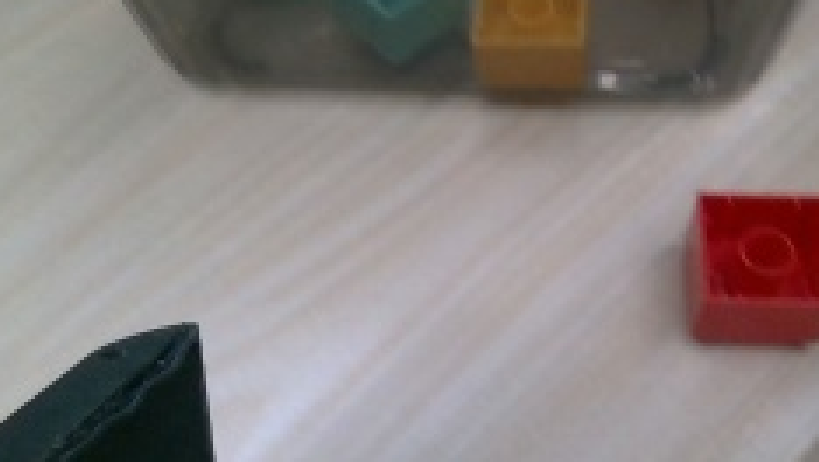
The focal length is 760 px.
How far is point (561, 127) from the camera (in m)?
0.233
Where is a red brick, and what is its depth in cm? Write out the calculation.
Position in the image: (768, 267)
Edge pixels: (766, 197), (766, 344)
Apparent span = 344 − 197 = 147 px
Physical span ≈ 3.6 cm
Distance from the camera = focal length × physical span / apparent span = 760 × 3.6 / 147 = 18.6 cm
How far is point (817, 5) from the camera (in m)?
0.252
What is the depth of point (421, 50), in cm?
22.3
